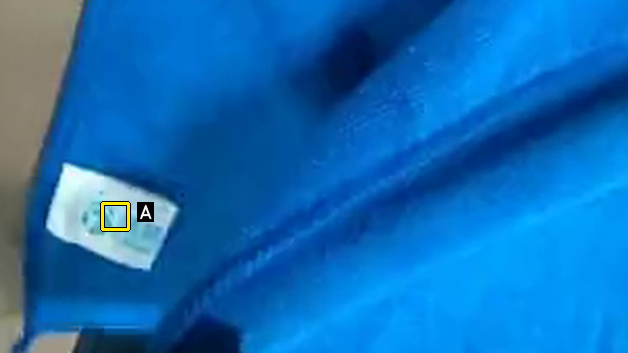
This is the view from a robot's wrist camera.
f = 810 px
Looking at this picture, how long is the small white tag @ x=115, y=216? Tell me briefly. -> About 1.4 inches.
